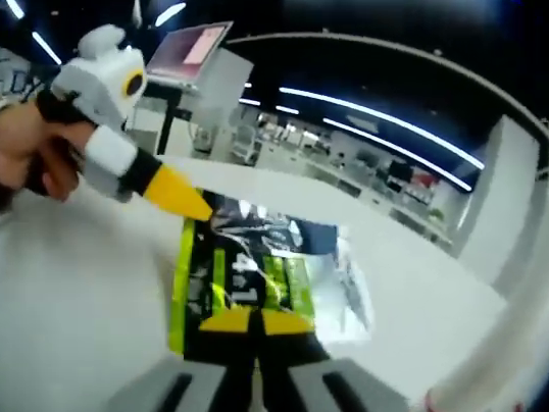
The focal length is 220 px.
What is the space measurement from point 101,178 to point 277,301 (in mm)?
154

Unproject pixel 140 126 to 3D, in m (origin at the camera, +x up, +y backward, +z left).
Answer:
(0.724, -1.531, 1.166)

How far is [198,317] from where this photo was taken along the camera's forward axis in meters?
0.113

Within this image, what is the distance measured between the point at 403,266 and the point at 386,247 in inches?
3.07

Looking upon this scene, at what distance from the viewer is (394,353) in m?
0.136

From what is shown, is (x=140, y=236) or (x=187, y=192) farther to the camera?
(x=140, y=236)

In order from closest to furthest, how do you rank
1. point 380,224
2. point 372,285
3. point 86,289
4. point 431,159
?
point 86,289
point 372,285
point 380,224
point 431,159

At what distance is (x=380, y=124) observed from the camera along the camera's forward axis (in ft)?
14.400

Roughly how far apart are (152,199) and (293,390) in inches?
5.05

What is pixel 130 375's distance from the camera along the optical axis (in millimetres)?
61

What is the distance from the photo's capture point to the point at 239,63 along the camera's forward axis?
13.427 ft

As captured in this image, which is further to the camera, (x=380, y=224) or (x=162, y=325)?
(x=380, y=224)

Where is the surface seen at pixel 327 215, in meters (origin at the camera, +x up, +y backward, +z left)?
(-0.021, -0.473, -0.119)

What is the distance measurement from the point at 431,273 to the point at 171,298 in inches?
20.11

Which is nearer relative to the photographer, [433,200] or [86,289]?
[86,289]

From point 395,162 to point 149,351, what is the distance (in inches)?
211.03

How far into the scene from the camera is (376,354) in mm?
132

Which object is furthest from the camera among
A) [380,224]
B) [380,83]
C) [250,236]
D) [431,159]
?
[431,159]

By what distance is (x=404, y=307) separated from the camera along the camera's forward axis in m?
0.215

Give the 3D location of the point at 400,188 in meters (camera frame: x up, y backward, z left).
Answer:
(0.451, -4.412, -2.978)

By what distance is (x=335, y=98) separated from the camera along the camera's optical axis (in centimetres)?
444.1

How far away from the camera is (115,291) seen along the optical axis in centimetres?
10.5

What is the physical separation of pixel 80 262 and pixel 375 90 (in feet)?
14.868
